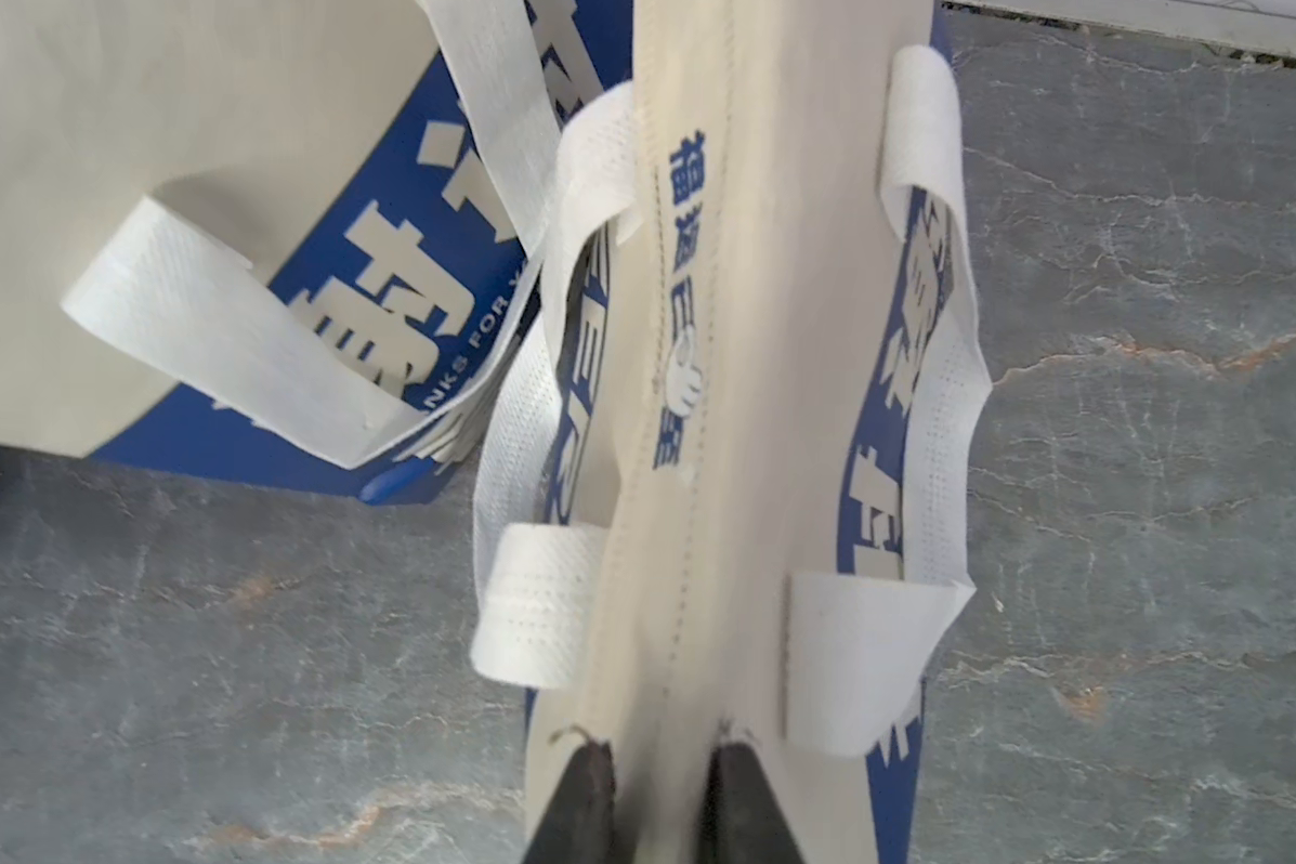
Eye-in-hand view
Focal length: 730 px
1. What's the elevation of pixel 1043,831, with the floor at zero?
0.000 m
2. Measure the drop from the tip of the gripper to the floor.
0.242 m
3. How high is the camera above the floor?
0.346 m
